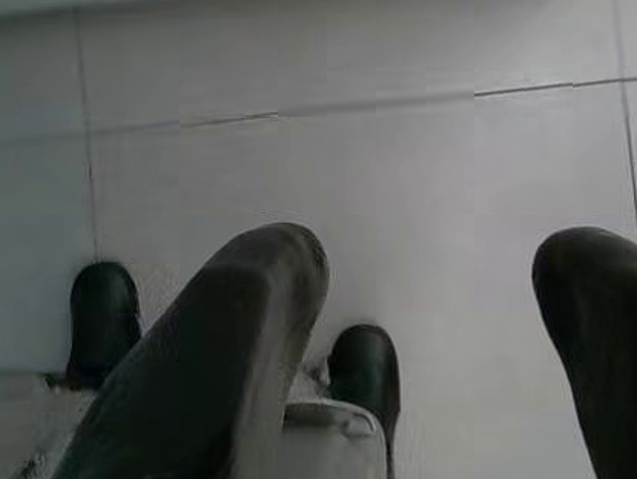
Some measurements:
1. Report the depth value at pixel [547, 42]. Answer in m.
0.604
2. Find the real distance, not the image one, between pixel [547, 42] and pixel [493, 183]. Answer in m.
0.155
3. i need the depth for pixel [235, 180]
Answer in m.
0.653
4. what is distance of pixel [542, 272] to the camera
Answer in m.
0.103
